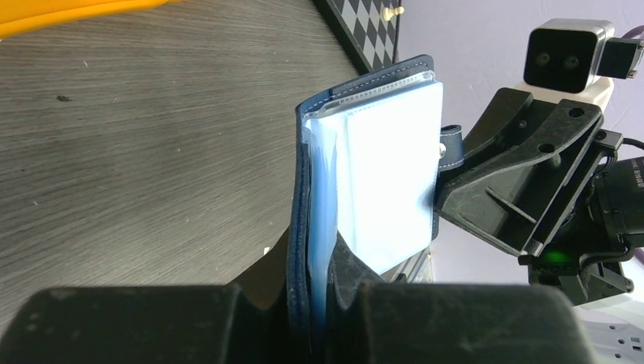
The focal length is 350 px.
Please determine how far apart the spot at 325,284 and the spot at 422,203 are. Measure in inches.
The spot at 325,284 and the spot at 422,203 are 4in apart.
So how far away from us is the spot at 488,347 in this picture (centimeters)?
The range from the camera to the spot at 488,347 is 3cm.
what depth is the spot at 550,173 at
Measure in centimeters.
The depth of the spot at 550,173 is 21cm.
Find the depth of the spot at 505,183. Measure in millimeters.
Looking through the camera, the spot at 505,183 is about 200mm away.
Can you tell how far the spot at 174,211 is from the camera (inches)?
Along the camera's viewing axis, the spot at 174,211 is 10in out.
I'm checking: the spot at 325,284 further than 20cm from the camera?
no
